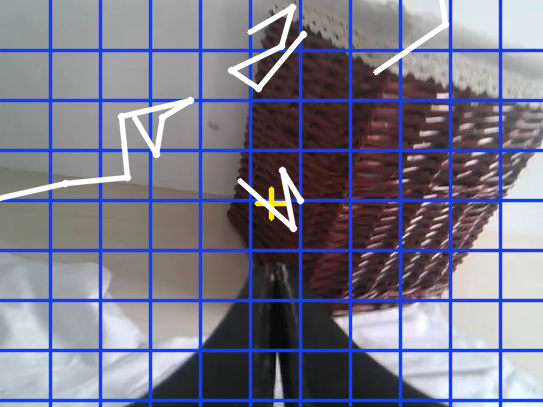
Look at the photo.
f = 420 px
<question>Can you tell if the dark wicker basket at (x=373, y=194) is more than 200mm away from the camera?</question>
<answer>yep</answer>
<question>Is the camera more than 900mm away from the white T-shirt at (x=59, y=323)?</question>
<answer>nope</answer>
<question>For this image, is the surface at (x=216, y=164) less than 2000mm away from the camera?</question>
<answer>yep</answer>
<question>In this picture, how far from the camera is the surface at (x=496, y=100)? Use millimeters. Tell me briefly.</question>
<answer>395mm.</answer>
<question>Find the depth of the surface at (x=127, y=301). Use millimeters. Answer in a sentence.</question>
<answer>The depth is 450mm.</answer>
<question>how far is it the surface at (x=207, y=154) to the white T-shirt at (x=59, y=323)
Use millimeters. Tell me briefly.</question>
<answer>Just about 324mm.</answer>
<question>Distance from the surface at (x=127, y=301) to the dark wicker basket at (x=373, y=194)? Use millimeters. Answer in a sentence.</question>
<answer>That's roughly 282mm.</answer>
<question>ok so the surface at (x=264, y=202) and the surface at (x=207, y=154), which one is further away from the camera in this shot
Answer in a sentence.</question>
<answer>That would be the surface at (x=207, y=154).</answer>
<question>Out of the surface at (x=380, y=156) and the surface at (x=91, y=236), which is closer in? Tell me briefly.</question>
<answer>Closer: the surface at (x=380, y=156)</answer>
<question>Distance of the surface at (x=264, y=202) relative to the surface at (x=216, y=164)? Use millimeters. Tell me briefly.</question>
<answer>Close to 167mm.</answer>
